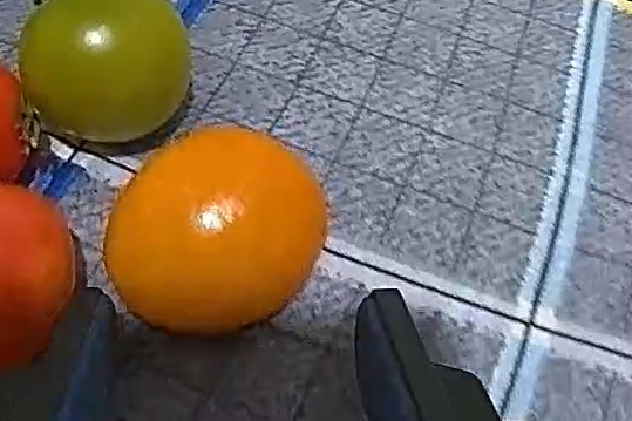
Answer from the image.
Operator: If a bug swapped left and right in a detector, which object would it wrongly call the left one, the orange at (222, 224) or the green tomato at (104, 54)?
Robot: The orange.
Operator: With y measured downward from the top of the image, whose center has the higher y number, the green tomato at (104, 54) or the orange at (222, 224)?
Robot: The orange.
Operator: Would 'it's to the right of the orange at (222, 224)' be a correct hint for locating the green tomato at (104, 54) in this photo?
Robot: No.
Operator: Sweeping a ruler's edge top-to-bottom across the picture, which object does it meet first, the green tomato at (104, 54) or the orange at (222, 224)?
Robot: The green tomato.
